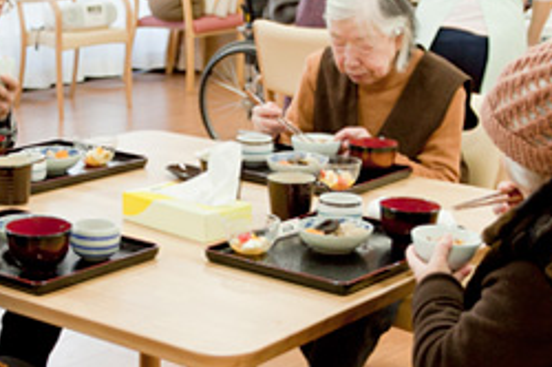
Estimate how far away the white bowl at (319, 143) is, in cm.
219.3
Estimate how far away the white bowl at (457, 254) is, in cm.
149.8
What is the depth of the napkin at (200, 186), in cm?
181.8
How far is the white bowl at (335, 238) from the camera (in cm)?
159.6
